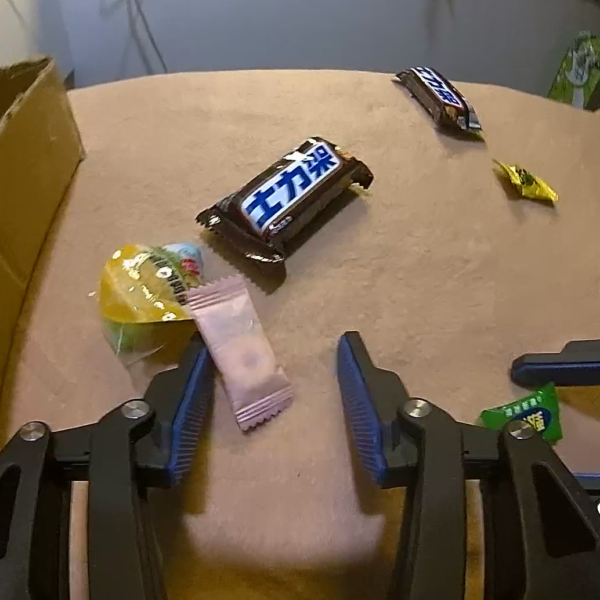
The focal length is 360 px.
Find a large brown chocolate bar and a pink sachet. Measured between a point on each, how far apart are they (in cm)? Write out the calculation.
Large brown chocolate bar: at (286, 201), depth ≈ 14.2 cm
Pink sachet: at (240, 351), depth ≈ 11.0 cm
Difference across the image ≈ 5.4 cm
Depth difference = 14.2 − 11.0 = 3.2 cm
Total distance = √(difference across the image² + depth difference²) = √(5.4² + 3.2²) = 6.3 cm
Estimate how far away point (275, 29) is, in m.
0.562
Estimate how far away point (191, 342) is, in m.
0.111
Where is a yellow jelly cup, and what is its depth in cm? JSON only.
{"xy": [144, 293], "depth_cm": 11.1}
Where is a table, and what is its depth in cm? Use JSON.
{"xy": [400, 270], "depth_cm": 14.5}
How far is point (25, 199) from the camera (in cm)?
12.3
